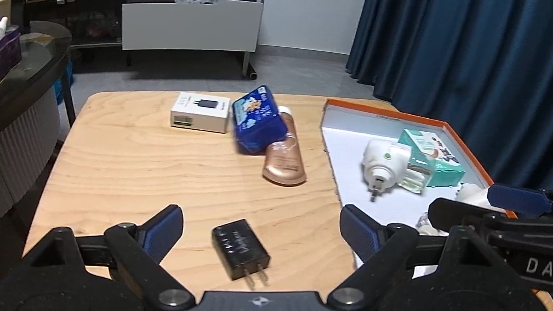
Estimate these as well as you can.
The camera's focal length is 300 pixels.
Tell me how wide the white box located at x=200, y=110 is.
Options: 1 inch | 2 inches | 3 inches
3 inches

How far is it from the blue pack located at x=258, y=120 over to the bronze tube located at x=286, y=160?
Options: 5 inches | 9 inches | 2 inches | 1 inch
2 inches

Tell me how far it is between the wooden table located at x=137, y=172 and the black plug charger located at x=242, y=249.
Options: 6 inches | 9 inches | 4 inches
6 inches

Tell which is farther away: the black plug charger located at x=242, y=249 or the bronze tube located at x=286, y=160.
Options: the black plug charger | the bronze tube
the bronze tube

